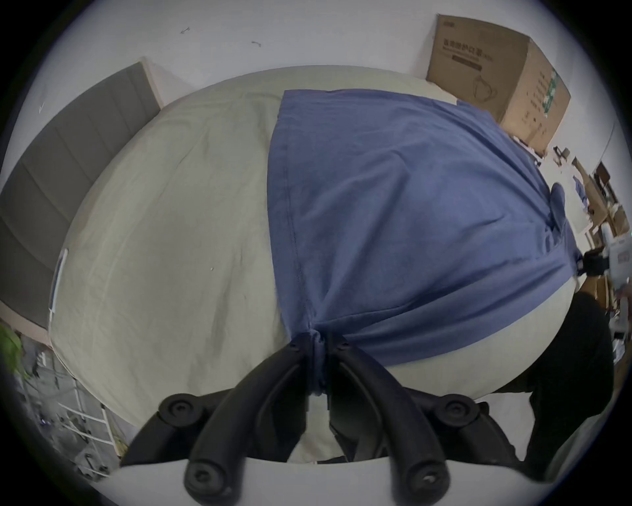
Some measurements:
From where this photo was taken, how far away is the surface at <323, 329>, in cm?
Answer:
Somewhere near 10.7 cm.
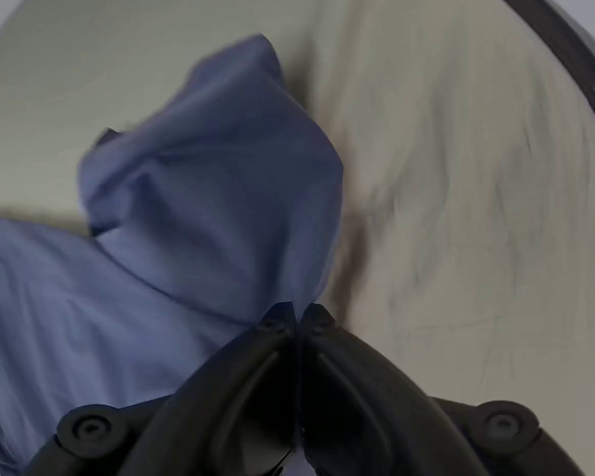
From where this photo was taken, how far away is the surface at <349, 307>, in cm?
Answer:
Somewhere near 13.6 cm.
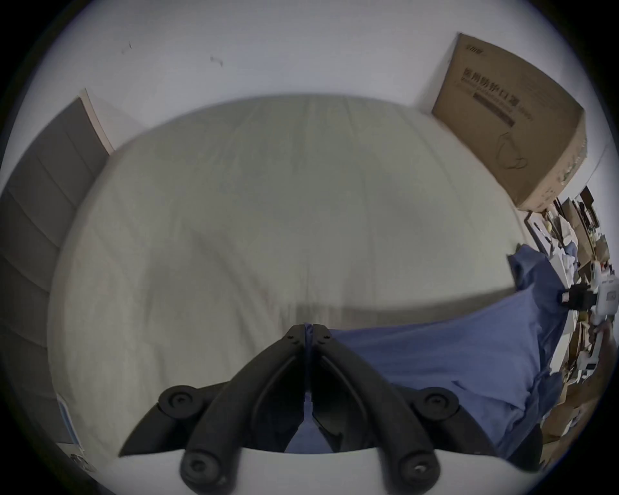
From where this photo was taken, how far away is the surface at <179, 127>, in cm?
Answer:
Somewhere near 36.8 cm.
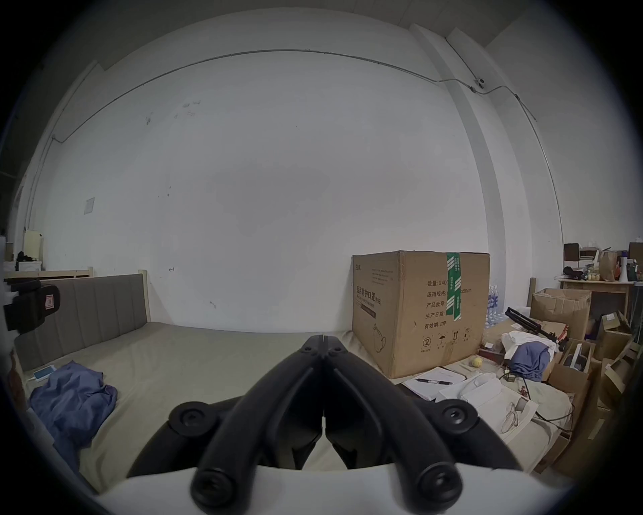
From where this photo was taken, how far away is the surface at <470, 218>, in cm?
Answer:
Somewhere near 142.0 cm.
